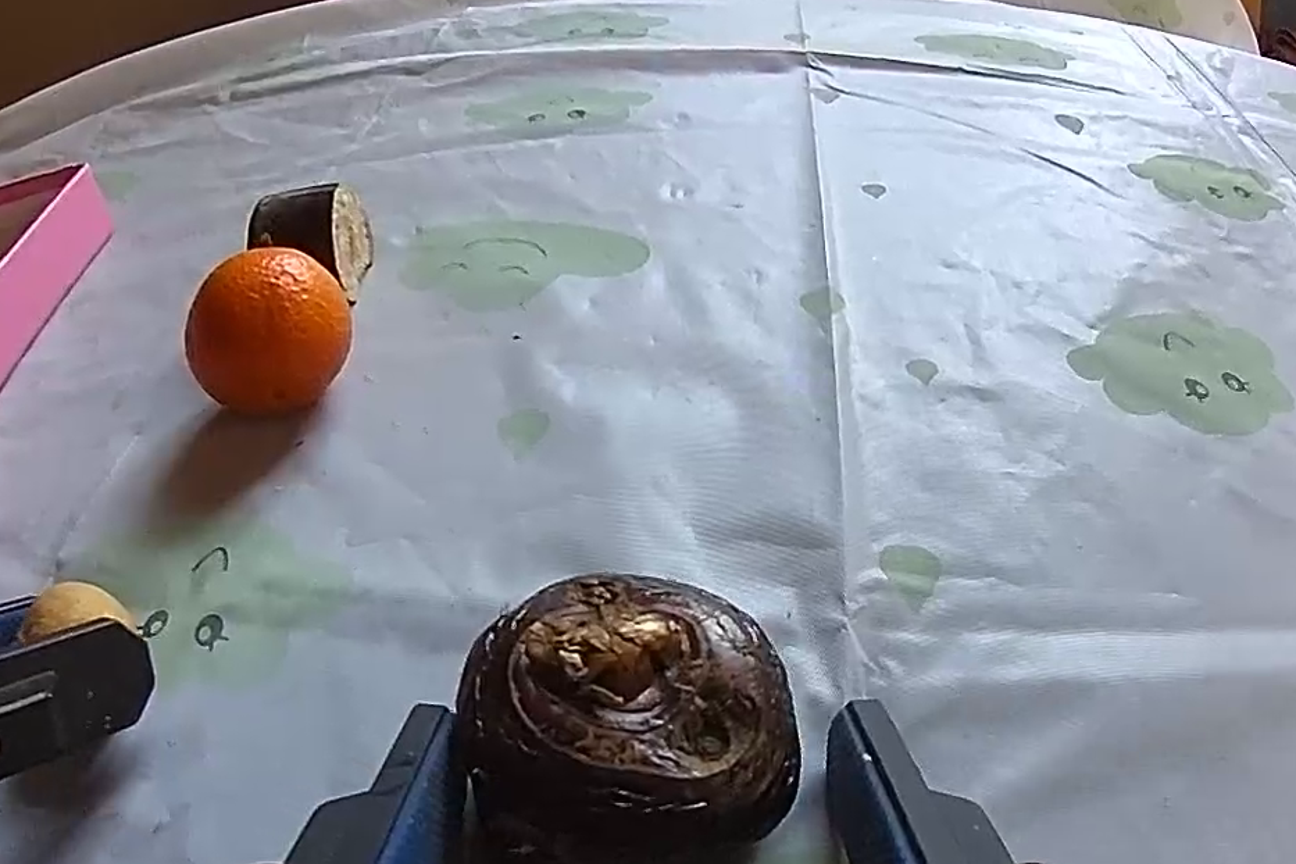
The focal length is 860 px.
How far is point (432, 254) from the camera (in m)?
0.227
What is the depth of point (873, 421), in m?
0.170
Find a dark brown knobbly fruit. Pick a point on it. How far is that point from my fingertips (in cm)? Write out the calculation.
Where the fingertips would meet: at (650, 734), depth ≈ 12.9 cm
Dark brown knobbly fruit: at (631, 725), depth ≈ 10.2 cm
Ahead = object depth - fingertip depth = 10.2 - 12.9 = -2.7 cm
Right of the fingertips ≈ -0.3 cm
Down from the fingertips ≈ -0.9 cm
Straight-line distance = √(ahead² + right² + down²) = √((-2.7)² + (-0.3)² + (-0.9)²) = 2.9 cm
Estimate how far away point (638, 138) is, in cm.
26.5
